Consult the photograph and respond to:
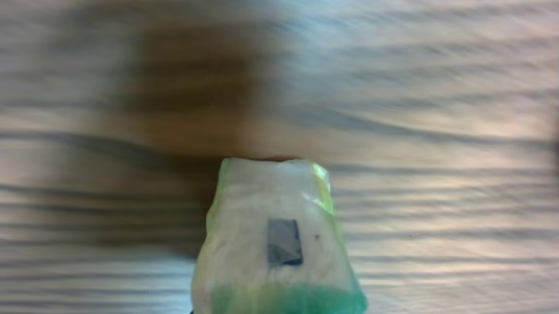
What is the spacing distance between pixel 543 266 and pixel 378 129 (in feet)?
0.273

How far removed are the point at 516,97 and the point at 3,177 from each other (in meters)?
0.140

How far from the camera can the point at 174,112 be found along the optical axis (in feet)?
0.277

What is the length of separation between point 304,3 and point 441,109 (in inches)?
1.89

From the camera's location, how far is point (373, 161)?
97 millimetres

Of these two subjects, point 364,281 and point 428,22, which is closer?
point 428,22

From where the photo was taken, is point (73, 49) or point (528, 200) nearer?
point (73, 49)

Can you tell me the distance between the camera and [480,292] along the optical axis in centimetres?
11.9

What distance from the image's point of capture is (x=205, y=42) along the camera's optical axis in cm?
8.1

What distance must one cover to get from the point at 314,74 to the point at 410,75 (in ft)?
0.086

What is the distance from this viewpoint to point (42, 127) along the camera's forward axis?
8.0cm

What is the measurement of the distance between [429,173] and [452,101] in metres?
0.021

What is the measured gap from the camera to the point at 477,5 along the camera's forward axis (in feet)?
0.290

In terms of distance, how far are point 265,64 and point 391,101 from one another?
0.036 m

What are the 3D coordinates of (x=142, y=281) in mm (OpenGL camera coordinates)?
(-40, -36, -97)

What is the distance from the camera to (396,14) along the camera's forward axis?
0.086 meters

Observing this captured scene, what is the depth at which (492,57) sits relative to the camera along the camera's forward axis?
93 mm

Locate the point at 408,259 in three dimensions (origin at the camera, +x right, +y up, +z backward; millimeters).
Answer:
(41, -33, -109)

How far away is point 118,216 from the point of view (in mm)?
90

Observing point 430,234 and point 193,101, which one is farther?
point 430,234

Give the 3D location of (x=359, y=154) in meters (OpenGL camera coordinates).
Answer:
(0.022, 0.001, -0.096)
